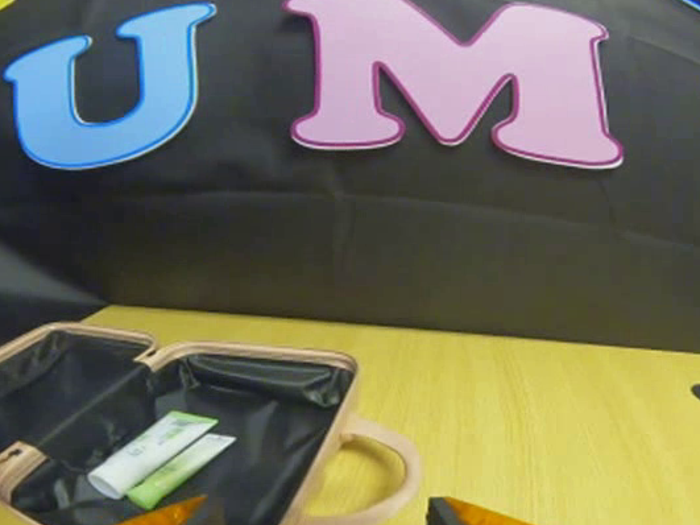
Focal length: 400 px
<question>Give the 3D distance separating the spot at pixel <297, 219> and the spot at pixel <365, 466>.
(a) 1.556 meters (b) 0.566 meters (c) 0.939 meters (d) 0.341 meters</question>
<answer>(d) 0.341 meters</answer>
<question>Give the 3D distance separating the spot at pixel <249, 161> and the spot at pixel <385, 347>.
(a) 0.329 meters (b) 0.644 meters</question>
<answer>(a) 0.329 meters</answer>
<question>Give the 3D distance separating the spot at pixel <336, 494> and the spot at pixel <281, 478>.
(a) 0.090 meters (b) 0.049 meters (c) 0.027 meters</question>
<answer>(b) 0.049 meters</answer>
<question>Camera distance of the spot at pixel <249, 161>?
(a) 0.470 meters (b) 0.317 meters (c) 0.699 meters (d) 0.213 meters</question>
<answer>(a) 0.470 meters</answer>
